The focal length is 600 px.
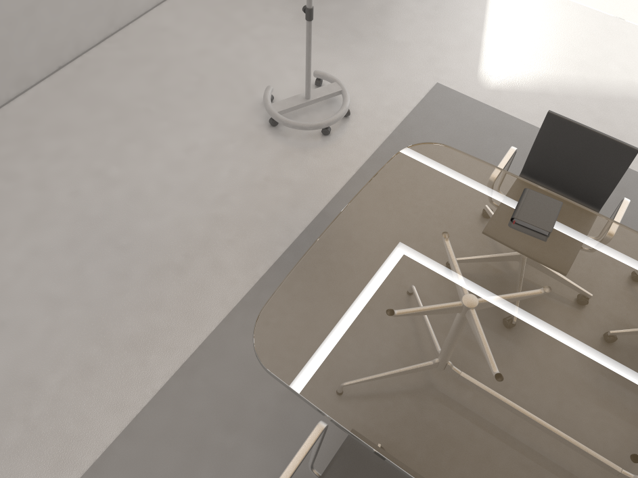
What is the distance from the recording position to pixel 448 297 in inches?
87.0

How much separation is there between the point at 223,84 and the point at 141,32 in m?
0.82

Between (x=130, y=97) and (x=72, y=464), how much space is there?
90.8 inches

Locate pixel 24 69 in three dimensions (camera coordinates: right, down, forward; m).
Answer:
(-1.85, -1.07, 3.79)

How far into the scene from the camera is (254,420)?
8.67 feet

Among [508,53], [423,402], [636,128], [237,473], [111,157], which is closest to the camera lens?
[423,402]

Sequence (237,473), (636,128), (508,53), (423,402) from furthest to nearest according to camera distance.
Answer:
1. (508,53)
2. (636,128)
3. (237,473)
4. (423,402)

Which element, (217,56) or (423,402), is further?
(217,56)

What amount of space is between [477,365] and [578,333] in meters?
0.40

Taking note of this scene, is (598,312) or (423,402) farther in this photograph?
(598,312)

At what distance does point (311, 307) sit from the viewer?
2166 millimetres

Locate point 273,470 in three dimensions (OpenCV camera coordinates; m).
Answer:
(-0.19, 0.97, 2.52)

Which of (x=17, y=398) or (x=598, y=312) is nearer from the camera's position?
(x=598, y=312)

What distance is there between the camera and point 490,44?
4306 mm

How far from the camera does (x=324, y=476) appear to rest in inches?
82.8

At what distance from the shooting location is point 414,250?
2.33 m

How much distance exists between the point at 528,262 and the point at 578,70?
246cm

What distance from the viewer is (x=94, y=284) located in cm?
304

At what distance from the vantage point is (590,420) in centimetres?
195

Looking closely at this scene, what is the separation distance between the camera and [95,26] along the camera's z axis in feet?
13.4

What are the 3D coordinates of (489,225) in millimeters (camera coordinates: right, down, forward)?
(687, -54, 2411)

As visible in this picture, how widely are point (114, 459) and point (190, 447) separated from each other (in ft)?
1.03

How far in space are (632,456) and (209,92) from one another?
10.3 feet
